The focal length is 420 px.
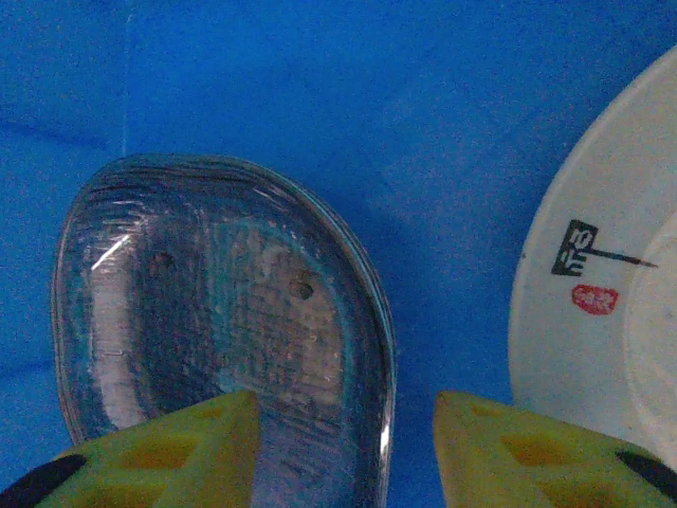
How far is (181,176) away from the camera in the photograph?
128 mm

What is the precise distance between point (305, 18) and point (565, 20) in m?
0.082

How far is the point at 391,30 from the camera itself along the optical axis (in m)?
0.129

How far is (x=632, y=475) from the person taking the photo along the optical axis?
0.186 feet

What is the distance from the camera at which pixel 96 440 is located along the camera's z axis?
0.225ft

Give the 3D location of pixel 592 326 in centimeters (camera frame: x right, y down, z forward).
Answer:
(5.9, 1.6, 9.6)

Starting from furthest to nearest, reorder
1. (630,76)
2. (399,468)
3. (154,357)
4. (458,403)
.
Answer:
1. (154,357)
2. (399,468)
3. (630,76)
4. (458,403)

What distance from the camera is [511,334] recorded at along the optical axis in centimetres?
9.5

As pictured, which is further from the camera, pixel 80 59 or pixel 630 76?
pixel 80 59

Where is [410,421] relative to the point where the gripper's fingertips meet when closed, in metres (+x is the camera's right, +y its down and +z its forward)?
(0.022, 0.018, 0.041)

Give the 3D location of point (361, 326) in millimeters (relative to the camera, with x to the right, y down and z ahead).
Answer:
(6, 19, 114)

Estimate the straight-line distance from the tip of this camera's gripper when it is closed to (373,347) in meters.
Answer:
0.023

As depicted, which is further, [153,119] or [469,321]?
[153,119]

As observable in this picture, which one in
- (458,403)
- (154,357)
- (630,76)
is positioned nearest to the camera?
(458,403)

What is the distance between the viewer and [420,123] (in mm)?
128

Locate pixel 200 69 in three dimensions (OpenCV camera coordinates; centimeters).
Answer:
(-5.6, -7.5, 16.4)

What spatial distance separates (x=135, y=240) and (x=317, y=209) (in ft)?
0.255

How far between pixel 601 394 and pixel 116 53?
0.211 metres

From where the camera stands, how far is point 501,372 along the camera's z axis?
0.396 ft

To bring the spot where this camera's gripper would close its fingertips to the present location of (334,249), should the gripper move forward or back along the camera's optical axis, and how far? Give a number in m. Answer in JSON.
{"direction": "forward", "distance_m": 0.017}

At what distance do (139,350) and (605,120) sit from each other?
0.165 metres

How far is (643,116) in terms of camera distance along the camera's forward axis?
8.4cm

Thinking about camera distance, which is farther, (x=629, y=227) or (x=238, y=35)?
(x=238, y=35)

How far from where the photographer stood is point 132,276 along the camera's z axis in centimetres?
15.3

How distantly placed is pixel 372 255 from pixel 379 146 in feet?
0.116

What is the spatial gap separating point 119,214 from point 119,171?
1.6cm

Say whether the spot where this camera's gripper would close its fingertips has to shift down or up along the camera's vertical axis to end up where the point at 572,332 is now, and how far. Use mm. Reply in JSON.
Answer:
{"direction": "up", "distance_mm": 17}
